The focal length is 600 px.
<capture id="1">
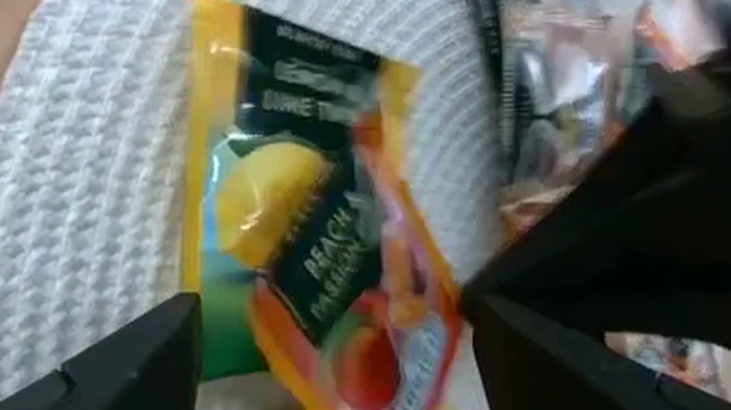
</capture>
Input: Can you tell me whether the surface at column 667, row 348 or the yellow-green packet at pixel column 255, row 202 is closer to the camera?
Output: the yellow-green packet at pixel column 255, row 202
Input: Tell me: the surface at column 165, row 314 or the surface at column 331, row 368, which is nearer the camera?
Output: the surface at column 165, row 314
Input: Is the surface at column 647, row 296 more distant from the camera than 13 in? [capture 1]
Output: no
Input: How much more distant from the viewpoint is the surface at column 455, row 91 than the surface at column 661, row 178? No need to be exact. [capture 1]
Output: 2 in
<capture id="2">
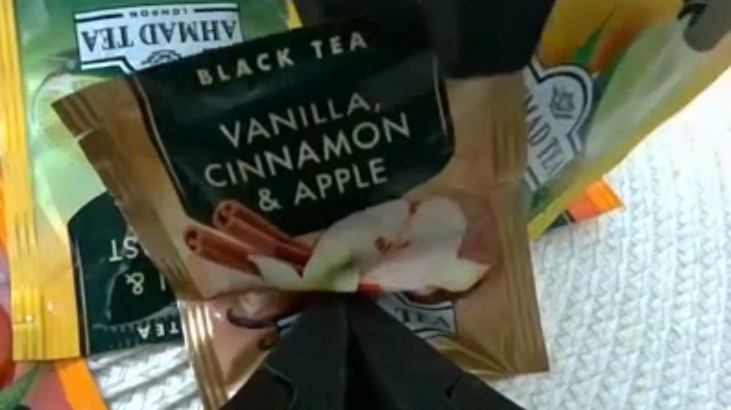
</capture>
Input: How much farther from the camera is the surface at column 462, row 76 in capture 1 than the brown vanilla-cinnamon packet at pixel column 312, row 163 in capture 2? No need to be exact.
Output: 4 in
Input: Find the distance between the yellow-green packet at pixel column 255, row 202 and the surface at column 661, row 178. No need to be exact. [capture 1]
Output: 3 in
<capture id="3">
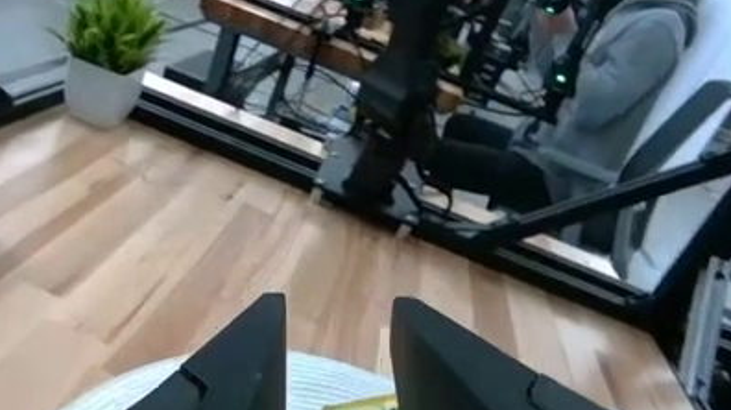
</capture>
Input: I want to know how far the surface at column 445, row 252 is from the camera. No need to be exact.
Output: 28 in
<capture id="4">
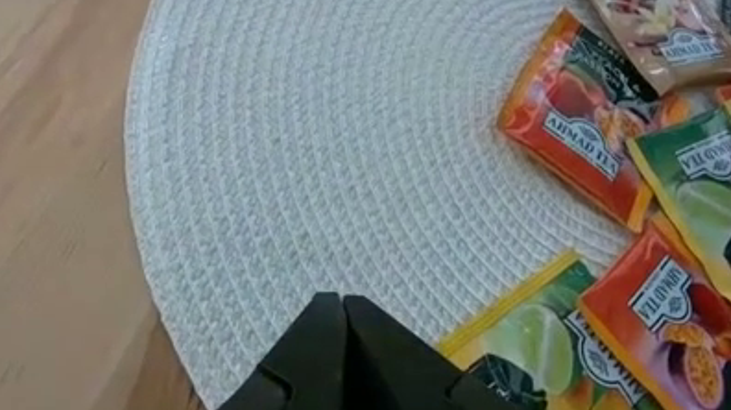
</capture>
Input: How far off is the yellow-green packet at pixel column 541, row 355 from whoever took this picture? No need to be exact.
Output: 7 in
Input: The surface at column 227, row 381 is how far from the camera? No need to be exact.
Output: 6 in
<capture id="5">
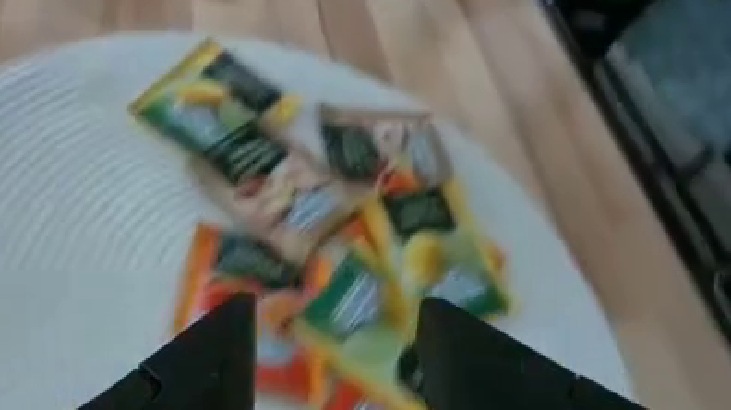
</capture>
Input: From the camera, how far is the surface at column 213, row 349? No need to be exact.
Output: 3 in
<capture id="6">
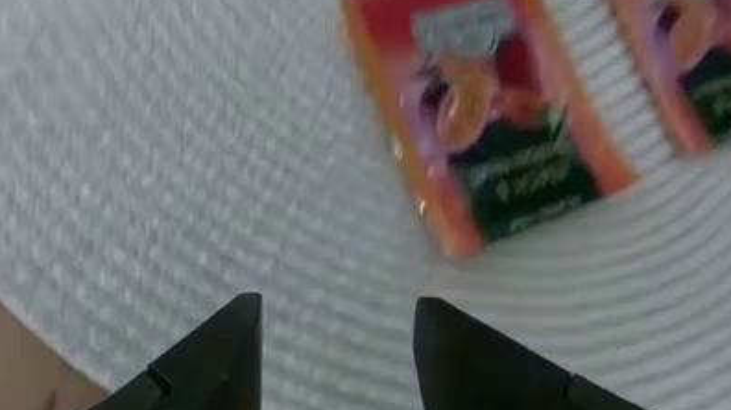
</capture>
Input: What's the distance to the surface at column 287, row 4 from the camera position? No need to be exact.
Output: 6 in
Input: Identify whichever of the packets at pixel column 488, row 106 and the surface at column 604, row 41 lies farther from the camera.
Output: the surface at column 604, row 41
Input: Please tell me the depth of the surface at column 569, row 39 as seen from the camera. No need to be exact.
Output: 8 in
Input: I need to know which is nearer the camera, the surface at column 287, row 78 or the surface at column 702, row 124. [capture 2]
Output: the surface at column 287, row 78
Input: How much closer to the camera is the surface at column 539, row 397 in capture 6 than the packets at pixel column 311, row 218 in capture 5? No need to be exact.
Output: 9 in
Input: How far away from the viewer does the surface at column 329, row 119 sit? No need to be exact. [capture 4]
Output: 8 in
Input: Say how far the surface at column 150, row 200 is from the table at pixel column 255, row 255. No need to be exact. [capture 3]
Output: 5 in
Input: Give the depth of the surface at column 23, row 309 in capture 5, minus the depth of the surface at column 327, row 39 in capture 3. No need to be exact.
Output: -55 in
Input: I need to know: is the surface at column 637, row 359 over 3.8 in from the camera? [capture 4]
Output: yes
